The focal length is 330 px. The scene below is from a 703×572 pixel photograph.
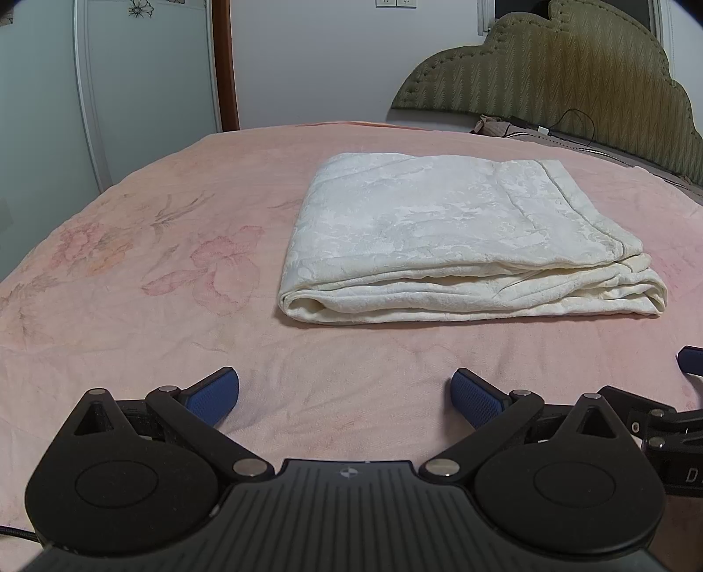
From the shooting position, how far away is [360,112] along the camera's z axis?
129.8 cm

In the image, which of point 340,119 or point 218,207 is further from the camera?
point 340,119

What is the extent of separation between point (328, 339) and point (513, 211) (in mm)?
174

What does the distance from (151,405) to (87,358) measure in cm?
12.0

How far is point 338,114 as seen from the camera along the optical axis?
4.332 feet

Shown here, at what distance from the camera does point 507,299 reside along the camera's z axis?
0.168 metres

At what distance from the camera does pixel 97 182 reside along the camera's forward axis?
2.162ft

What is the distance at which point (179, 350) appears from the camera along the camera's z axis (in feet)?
0.524

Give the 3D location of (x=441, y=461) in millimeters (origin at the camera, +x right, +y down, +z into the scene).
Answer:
(21, 36, 64)

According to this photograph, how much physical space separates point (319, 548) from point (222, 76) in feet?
5.450

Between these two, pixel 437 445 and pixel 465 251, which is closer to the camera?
pixel 437 445

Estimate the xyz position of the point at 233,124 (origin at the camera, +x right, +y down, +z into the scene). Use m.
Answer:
(-0.545, -0.829, 1.353)

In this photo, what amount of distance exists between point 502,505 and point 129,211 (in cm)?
39.4

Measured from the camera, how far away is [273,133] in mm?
555

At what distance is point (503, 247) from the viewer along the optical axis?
17.7 cm

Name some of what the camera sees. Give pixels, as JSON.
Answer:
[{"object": "cable", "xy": [593, 130]}]

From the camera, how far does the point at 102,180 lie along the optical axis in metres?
0.677

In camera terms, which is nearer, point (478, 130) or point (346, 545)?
point (346, 545)
